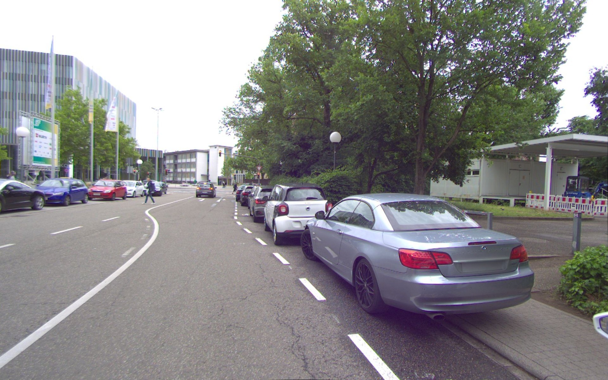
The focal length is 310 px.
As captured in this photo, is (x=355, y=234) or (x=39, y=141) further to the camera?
(x=39, y=141)

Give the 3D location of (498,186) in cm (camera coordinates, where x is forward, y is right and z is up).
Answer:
(2646, 1633, 45)

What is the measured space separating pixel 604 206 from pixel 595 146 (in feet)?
15.4

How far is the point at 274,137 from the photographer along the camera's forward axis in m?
22.7

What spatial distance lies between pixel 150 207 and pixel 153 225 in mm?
6528

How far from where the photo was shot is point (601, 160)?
2974cm

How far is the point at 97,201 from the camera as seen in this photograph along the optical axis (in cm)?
1879

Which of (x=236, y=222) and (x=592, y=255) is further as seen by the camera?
(x=236, y=222)

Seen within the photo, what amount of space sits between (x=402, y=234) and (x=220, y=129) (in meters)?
32.9

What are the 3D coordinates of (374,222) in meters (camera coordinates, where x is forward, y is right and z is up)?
(4.01, 0.88, -0.37)

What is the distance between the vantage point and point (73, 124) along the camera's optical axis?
37.5m

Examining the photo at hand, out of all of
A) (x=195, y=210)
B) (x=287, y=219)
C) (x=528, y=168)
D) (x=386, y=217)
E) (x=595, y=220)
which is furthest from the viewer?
(x=528, y=168)

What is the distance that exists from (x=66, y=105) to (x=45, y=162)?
20918mm

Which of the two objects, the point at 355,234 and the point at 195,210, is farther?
the point at 195,210

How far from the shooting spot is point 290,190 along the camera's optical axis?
26.1ft

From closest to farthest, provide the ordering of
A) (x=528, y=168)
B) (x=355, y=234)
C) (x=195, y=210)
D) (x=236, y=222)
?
(x=355, y=234)
(x=236, y=222)
(x=195, y=210)
(x=528, y=168)

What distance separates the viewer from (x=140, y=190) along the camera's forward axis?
29.6 m

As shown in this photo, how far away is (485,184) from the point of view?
1029 inches

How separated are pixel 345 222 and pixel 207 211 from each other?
37.8 ft

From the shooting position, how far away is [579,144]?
21.2 m

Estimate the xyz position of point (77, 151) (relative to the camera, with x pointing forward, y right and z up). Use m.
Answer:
(38.73, -28.41, 4.87)

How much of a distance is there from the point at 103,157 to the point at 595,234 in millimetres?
45271

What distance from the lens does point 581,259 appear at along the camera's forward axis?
13.7 ft
